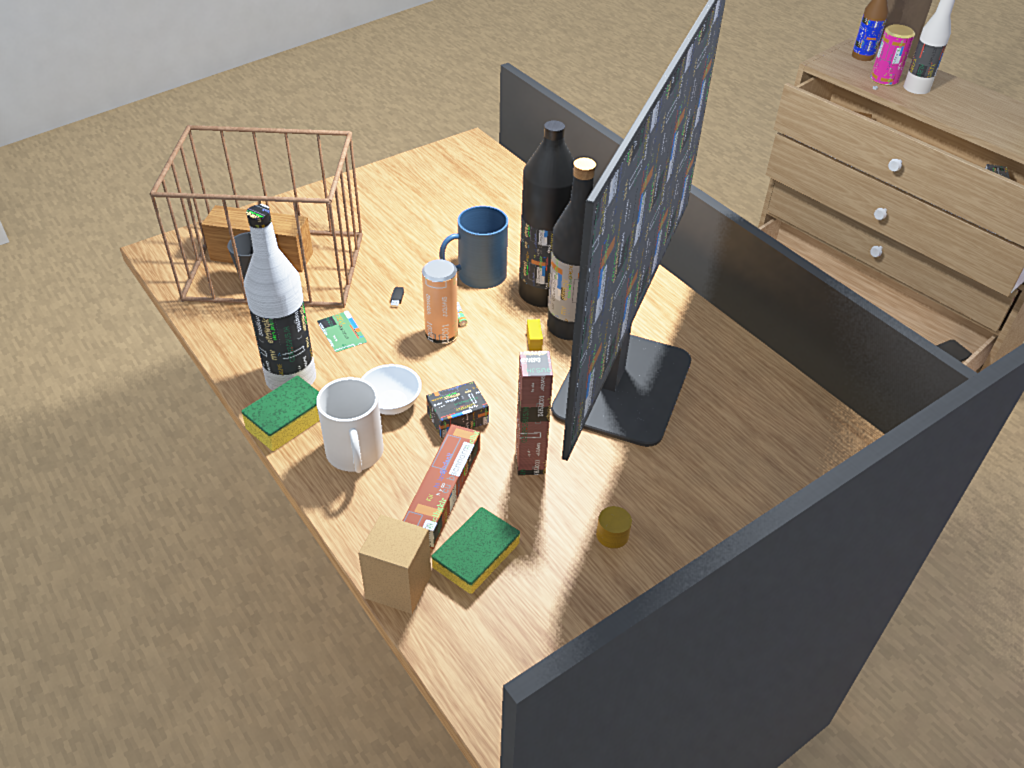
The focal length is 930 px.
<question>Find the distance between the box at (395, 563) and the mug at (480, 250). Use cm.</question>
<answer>63</answer>
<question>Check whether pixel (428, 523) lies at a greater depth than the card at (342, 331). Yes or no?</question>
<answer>no</answer>
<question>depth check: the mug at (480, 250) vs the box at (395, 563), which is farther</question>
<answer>mug</answer>
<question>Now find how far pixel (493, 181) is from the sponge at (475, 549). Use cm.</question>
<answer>89</answer>
